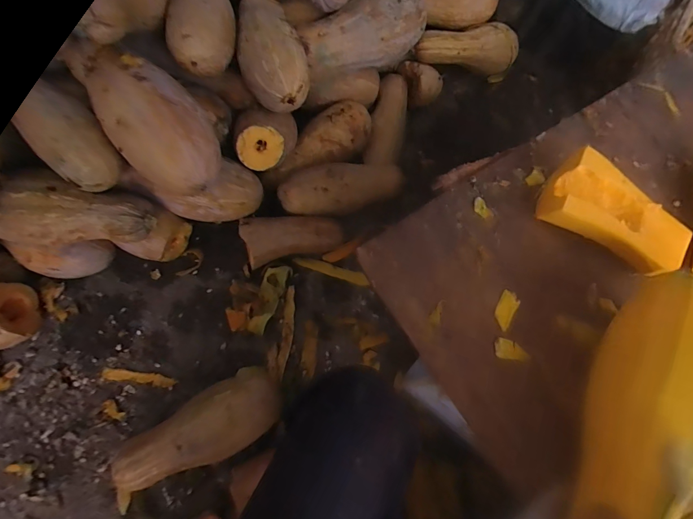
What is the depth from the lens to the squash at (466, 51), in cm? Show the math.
Edge pixels: (421, 36), (517, 57)
Actual size across the line of sight ~ 25.8 cm
Apparent size = sqrt((517 - 421)**2 + (57 - 36)**2) = 98 px
Focal length ~ 370 px
Distance from the camera = focal length * actual size / apparent size = 370 * 25.8 / 98 = 97.4 cm
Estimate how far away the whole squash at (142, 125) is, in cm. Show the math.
Edge pixels: (81, 39), (205, 186)
Actual size across the line of sight ~ 32.3 cm
Apparent size = sqrt((205 - 81)**2 + (186 - 39)**2) = 192 px
Distance from the camera = focal length * actual size / apparent size = 370 * 32.3 / 192 = 62.2 cm
